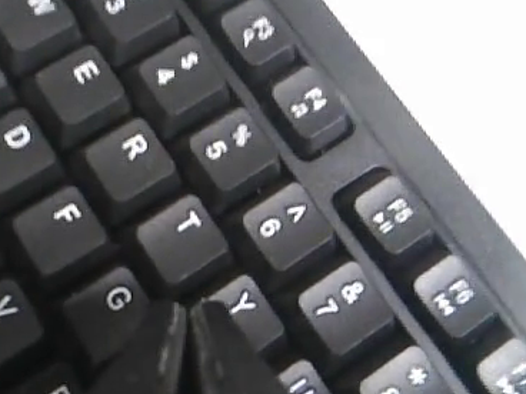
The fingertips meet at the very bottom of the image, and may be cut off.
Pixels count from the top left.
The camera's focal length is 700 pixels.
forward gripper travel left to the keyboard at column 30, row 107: 4.1 cm
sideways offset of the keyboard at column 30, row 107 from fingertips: 3.1 cm left
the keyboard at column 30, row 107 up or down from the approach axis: up
